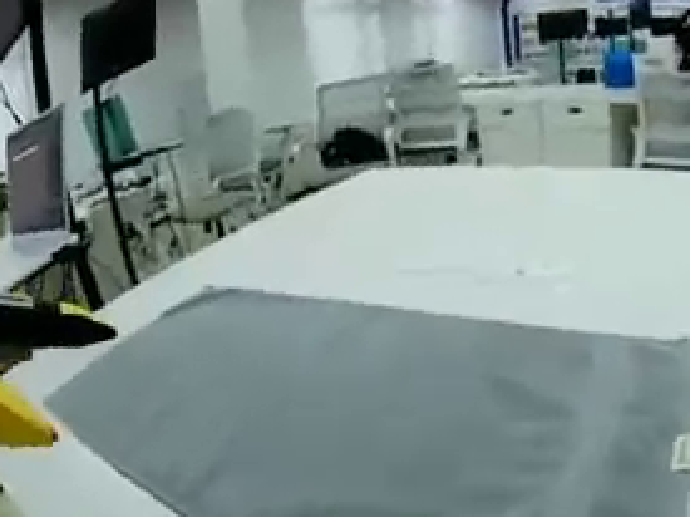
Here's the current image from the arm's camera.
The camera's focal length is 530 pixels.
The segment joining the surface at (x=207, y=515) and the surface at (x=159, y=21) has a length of 549.1 cm.
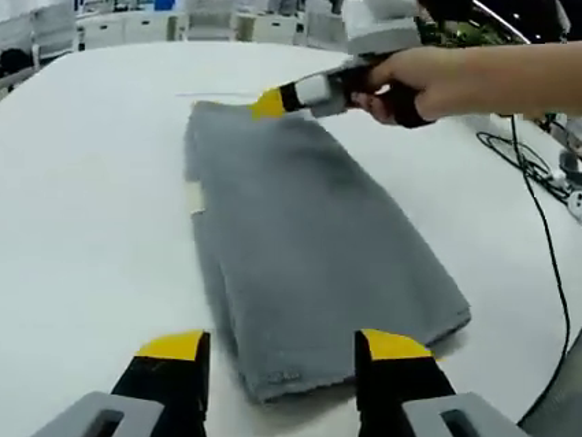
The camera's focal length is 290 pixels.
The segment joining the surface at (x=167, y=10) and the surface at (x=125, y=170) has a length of 327.7 cm.
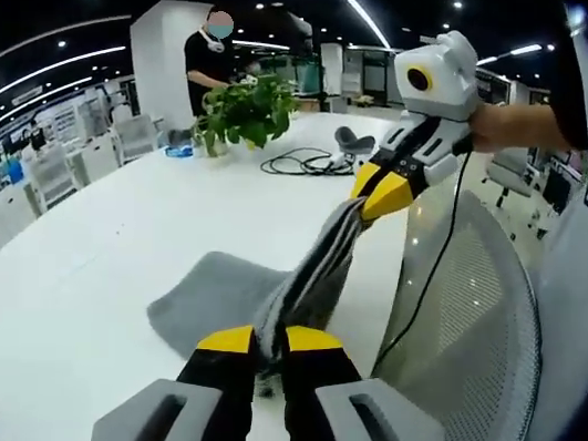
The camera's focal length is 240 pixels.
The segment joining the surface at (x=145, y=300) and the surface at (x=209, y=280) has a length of 11.8 cm.
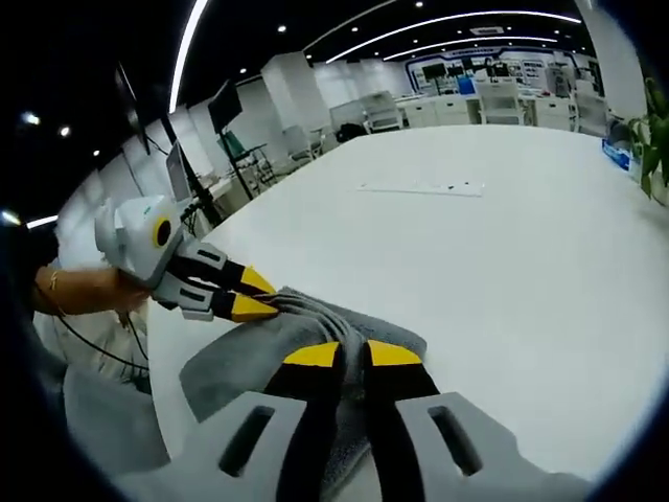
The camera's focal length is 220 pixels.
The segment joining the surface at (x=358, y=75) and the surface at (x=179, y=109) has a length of 482.6 cm.
